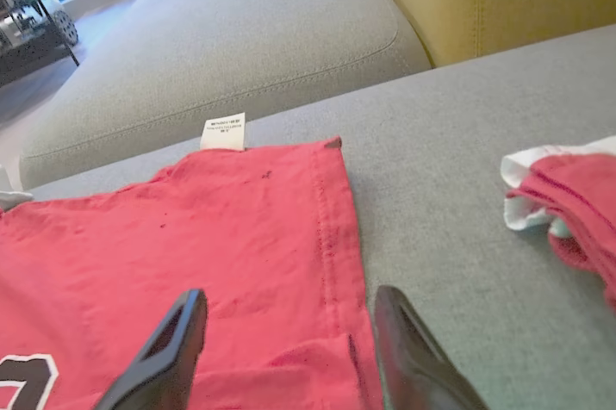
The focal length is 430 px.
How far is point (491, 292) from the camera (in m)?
0.16
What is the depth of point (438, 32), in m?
0.47
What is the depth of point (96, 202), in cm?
27.5
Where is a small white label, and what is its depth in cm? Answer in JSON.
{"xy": [222, 131], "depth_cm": 25.8}
